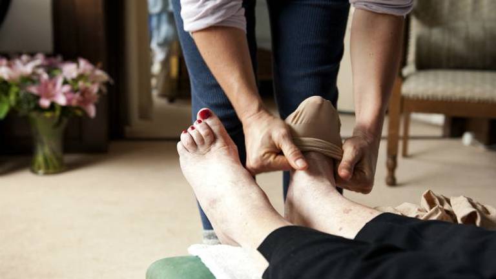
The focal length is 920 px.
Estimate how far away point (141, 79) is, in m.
4.09
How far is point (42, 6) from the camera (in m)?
3.39
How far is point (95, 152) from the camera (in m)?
3.61
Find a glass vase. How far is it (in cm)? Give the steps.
Location: (47, 143)
Endpoints: (46, 114), (48, 174)
Span in pixels = √((48 − 46)² + (174 − 114)²) = 60 px
Physical span ≈ 21.0 cm
Distance from the camera = focal length × physical span ÷ span in pixels = 920 × 21.0 ÷ 60 = 322.0 cm
